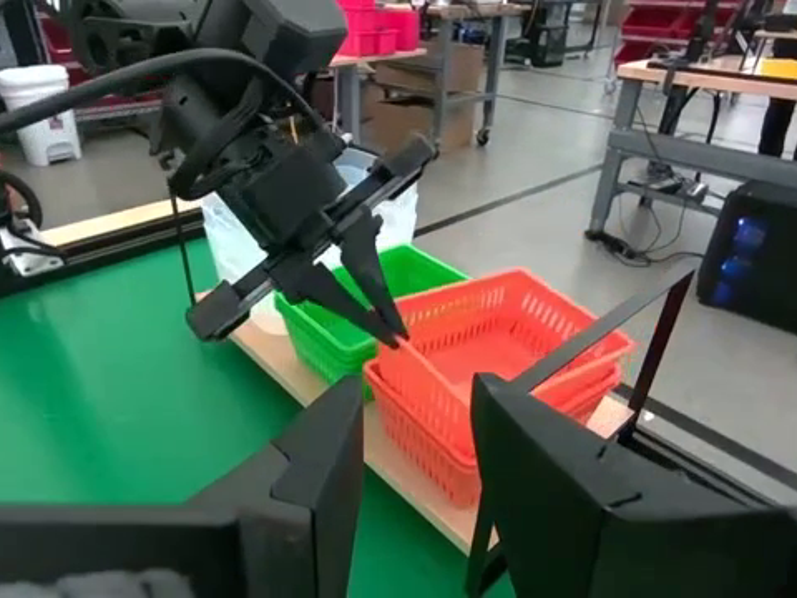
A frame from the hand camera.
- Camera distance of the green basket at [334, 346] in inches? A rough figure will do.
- Maybe 16 in.
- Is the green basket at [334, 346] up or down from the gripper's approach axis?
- It's down in the gripper's frame.
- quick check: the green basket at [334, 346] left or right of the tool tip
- Left for the green basket at [334, 346].
